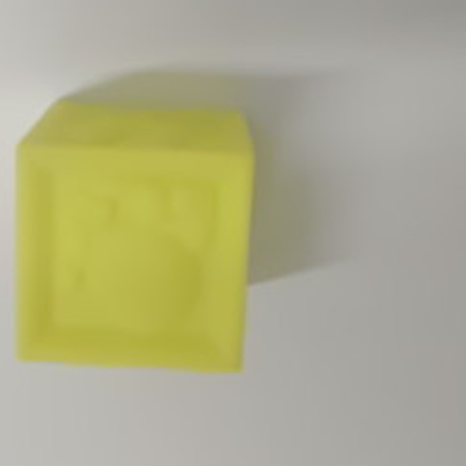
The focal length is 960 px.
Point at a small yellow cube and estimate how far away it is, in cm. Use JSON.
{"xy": [135, 194], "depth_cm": 22.4}
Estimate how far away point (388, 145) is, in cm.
26.9
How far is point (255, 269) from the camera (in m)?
0.278
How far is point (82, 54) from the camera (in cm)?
26.2
